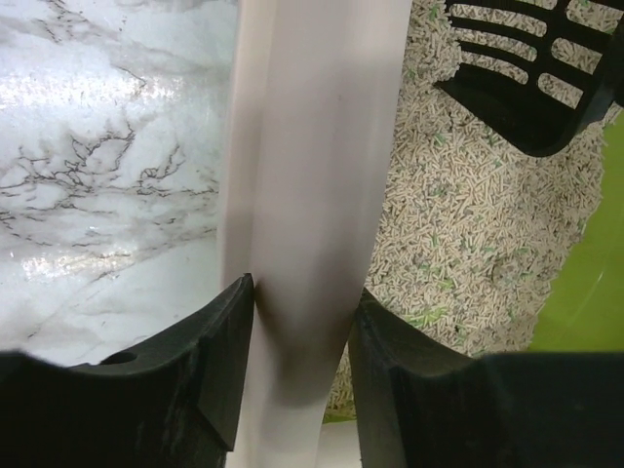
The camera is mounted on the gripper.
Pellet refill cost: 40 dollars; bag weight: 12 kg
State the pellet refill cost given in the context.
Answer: 40 dollars
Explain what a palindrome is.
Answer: A palindrome is a word or phrase that reads the same forwards and backwards, such as "level".
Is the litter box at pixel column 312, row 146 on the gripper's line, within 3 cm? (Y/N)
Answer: N
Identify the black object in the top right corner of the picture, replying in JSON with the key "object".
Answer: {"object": "slotted litter scoop"}
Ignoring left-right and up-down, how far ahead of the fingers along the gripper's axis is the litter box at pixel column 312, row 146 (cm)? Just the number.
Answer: 0.5
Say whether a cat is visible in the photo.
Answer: No, there is no cat in view.
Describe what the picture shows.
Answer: Two dark gripper fingers reach toward the pale rim of a container of light pellets with a black slotted scoop in it, beside a white marbled surface with grey veins.
